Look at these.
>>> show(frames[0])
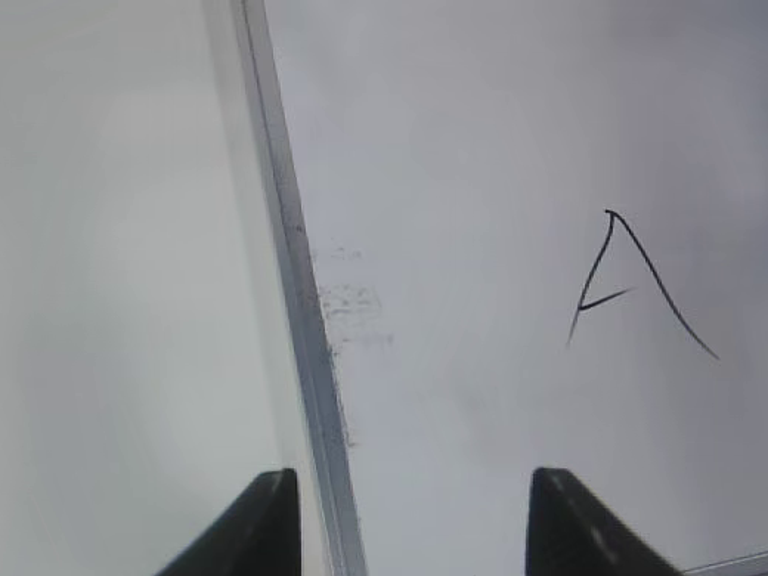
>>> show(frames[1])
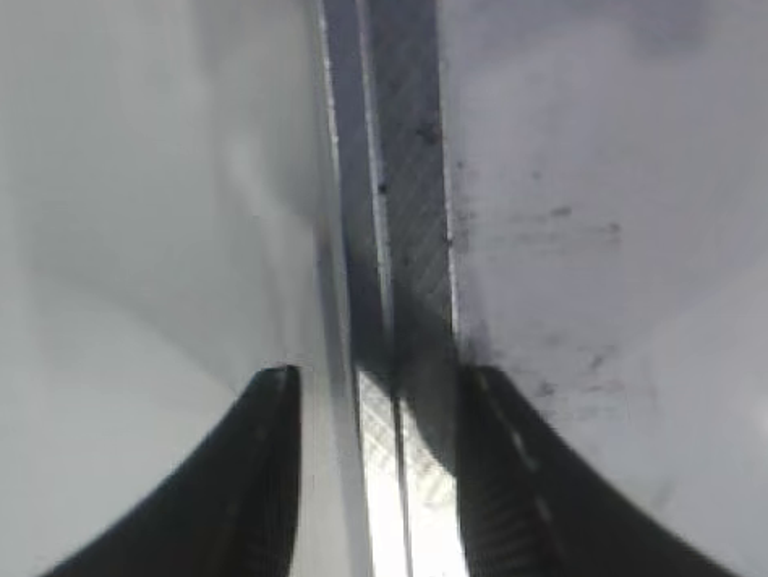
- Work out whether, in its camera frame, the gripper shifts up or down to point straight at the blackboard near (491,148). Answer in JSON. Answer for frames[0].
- {"estimate": "up"}
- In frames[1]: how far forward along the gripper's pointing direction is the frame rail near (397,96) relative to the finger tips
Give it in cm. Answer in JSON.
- {"estimate_cm": 0.6}
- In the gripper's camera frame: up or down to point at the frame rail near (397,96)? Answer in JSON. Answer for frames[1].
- {"estimate": "up"}
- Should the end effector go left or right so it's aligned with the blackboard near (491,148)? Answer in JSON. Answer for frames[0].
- {"estimate": "right"}
